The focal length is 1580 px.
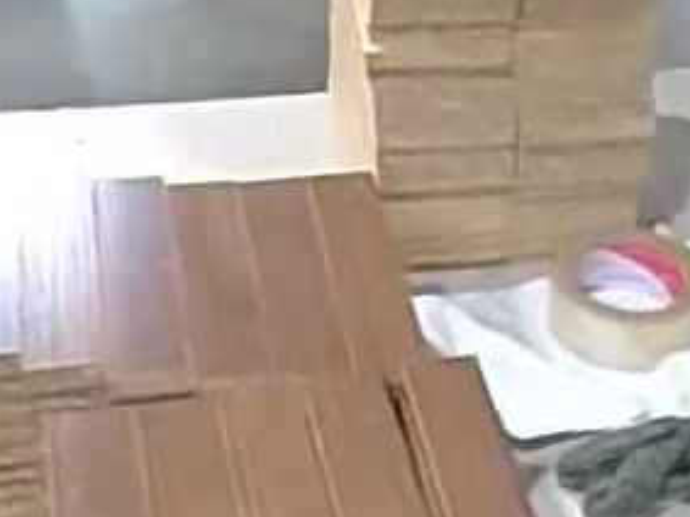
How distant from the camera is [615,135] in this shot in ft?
3.412

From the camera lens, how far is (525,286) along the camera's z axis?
1.074 metres

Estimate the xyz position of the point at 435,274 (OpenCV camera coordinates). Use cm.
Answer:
(6.3, 1.1, 110.6)

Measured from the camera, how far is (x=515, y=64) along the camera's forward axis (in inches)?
39.78

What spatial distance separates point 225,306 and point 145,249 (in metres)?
0.076

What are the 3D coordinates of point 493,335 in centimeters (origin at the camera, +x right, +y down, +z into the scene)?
(9.6, 5.0, 102.5)

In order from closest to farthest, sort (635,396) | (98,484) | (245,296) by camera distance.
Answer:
(98,484) < (245,296) < (635,396)

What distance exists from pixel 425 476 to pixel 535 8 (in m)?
0.353

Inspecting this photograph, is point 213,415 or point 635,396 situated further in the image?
point 635,396

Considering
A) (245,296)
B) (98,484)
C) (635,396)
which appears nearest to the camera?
(98,484)

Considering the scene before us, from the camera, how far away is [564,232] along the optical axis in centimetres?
108.3

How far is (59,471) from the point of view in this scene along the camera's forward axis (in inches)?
29.29

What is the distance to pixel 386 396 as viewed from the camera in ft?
2.514

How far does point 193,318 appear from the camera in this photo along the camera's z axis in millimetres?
814

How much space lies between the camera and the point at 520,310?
1056mm

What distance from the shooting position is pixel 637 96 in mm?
1025

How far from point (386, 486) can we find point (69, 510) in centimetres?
14.9

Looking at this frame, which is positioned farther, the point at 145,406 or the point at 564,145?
the point at 564,145

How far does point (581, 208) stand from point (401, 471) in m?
0.359

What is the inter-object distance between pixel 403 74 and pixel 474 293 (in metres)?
0.168

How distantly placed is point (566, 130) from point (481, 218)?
0.284 ft

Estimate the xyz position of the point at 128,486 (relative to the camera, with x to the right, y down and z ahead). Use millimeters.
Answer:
(-98, 103, 732)
